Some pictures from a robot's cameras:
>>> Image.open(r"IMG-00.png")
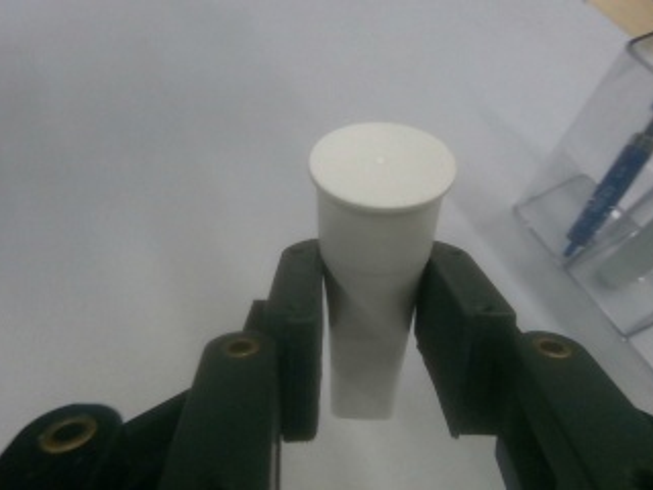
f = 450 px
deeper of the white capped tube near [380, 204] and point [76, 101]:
Point [76, 101]
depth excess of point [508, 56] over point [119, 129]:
2.0in
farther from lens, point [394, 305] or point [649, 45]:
Point [649, 45]
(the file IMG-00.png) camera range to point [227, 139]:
10.1in
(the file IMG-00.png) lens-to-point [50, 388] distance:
7.3in
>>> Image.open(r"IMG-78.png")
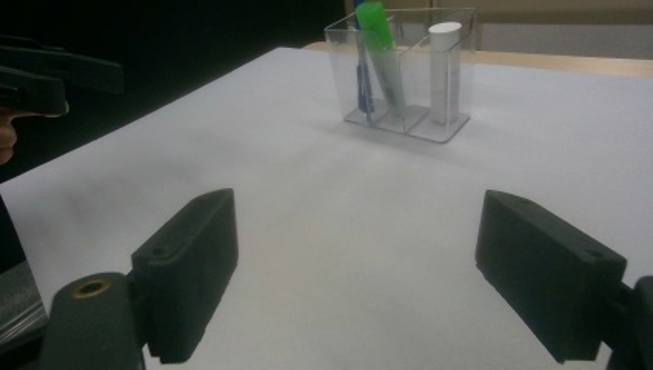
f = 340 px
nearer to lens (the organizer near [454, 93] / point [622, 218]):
Point [622, 218]
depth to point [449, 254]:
8.6in
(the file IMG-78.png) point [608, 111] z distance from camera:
11.8in
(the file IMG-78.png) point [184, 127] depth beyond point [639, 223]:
10.1in
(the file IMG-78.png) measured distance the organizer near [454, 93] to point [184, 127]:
14.0in
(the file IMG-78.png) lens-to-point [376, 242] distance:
9.4in
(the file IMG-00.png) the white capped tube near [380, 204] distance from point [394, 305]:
1.0in
